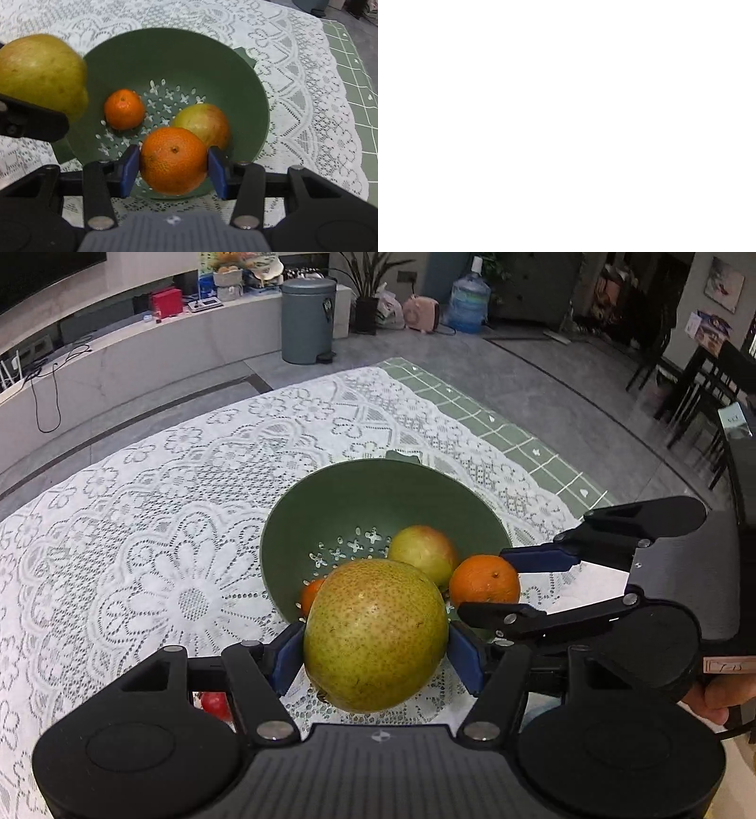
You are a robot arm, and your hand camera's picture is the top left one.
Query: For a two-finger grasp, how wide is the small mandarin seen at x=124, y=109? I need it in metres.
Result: 0.046 m
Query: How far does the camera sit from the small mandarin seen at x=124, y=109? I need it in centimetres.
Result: 26.5 cm
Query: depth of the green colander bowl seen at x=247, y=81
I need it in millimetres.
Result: 262 mm
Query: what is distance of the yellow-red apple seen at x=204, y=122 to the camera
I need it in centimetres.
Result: 23.6 cm
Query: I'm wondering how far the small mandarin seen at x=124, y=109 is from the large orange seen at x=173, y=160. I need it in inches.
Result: 5.5 in
